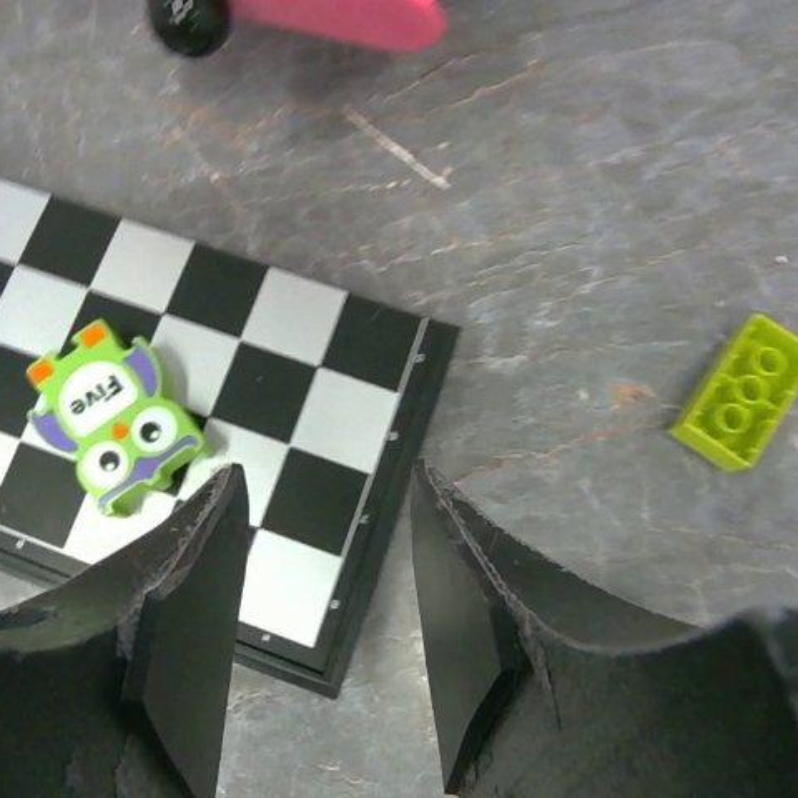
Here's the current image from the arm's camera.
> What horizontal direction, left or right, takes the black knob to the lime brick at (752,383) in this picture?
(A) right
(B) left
(A) right
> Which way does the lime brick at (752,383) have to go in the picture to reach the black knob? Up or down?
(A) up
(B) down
(A) up
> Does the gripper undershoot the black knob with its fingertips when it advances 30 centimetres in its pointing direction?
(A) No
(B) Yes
(A) No
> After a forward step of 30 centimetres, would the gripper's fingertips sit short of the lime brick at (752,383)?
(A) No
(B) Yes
(A) No
